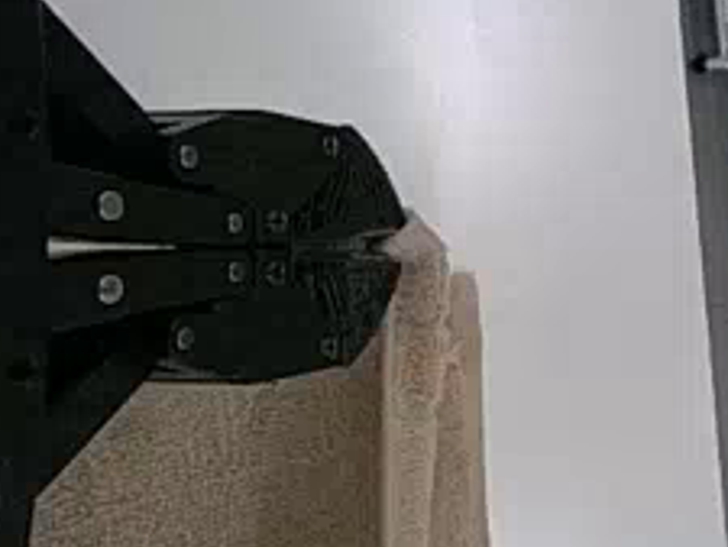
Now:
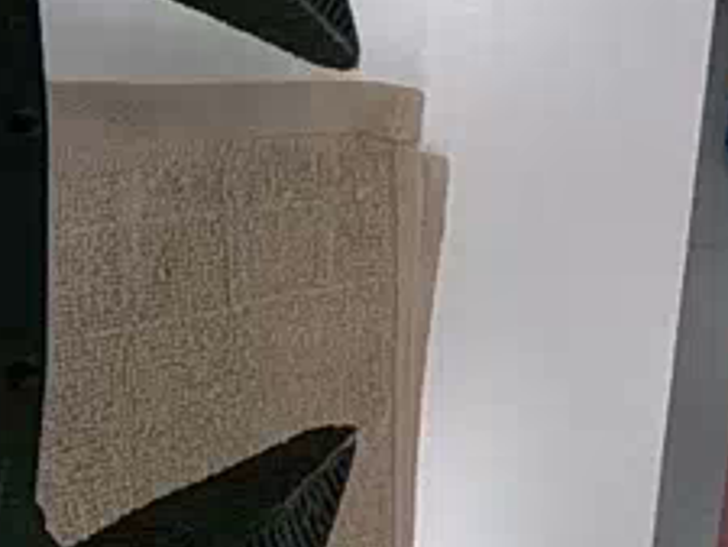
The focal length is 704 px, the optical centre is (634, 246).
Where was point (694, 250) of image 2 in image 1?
out of view
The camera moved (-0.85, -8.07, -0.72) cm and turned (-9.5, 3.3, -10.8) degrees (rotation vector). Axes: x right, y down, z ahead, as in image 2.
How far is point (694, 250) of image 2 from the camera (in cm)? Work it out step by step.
Match in image 1: out of view, so can't triangulate
Depth by eye ~ 187.1 cm
